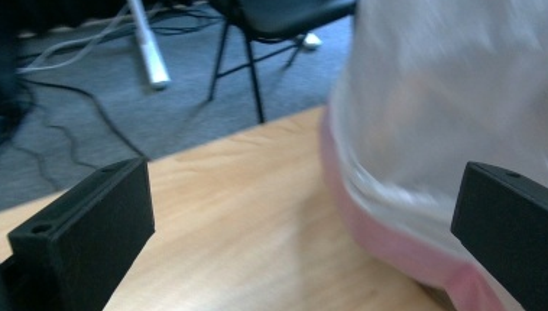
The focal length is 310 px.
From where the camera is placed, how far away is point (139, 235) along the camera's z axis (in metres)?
0.08

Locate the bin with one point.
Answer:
(460, 109)

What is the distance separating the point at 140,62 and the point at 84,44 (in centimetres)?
36.1

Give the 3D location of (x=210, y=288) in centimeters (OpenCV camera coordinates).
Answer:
(-4.6, 9.5, 22.2)

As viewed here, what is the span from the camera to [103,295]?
0.07 metres

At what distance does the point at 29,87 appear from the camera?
1.35 metres

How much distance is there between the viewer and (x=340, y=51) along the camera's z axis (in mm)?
1538

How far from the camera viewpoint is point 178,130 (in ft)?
3.89

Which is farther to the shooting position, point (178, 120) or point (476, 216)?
point (178, 120)

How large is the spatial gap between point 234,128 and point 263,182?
0.93 m

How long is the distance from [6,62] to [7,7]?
1.470 feet

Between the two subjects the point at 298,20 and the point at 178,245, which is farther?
the point at 298,20

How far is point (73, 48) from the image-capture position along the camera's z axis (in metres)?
1.56

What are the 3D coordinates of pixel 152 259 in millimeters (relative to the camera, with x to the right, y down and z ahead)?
(-92, 79, 236)

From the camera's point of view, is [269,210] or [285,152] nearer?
[269,210]

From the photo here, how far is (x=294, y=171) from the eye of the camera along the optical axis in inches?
11.51

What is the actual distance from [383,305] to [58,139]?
1.29m

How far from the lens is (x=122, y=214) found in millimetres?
75
